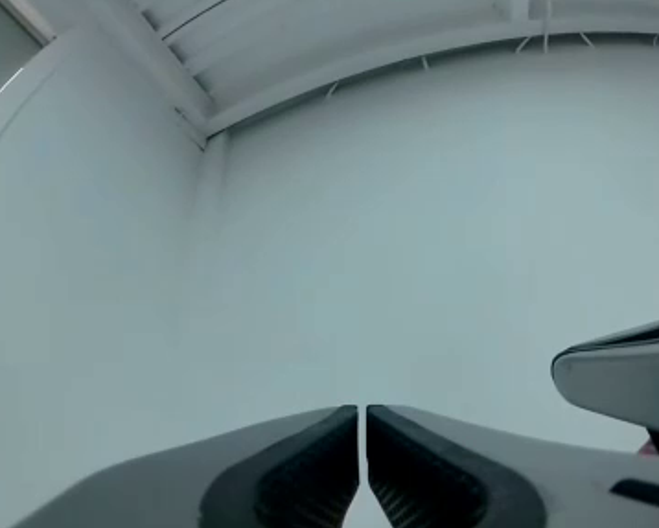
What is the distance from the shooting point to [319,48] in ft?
3.788

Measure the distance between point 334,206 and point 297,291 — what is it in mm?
341

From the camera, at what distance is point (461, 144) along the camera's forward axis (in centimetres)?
94.2

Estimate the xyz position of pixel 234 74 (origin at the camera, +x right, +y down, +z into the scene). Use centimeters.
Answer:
(-50.5, -97.5, 126.3)

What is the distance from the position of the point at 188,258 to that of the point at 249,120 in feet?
2.623

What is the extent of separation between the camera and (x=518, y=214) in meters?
0.781

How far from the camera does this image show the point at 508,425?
22.41 inches

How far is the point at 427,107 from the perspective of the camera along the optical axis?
1.058 m

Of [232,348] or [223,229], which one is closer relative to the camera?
[232,348]

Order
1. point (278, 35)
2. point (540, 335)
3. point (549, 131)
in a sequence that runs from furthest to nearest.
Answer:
point (278, 35) > point (549, 131) > point (540, 335)

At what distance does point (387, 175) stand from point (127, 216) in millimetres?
1005

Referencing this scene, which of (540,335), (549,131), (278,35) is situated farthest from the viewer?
(278,35)

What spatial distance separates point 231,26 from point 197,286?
1.181 meters

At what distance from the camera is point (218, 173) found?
1292mm

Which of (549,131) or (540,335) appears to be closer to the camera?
(540,335)

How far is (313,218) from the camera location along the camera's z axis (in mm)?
1031

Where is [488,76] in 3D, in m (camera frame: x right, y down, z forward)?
(0.716, -0.885, 1.026)

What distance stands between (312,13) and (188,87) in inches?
27.49

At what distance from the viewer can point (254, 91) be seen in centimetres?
132.7

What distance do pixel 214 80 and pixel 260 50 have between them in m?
0.301

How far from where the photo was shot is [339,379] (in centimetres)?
76.4

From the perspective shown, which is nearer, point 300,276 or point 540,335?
point 540,335

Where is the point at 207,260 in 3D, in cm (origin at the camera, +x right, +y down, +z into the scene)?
(-50.3, -1.6, 110.8)
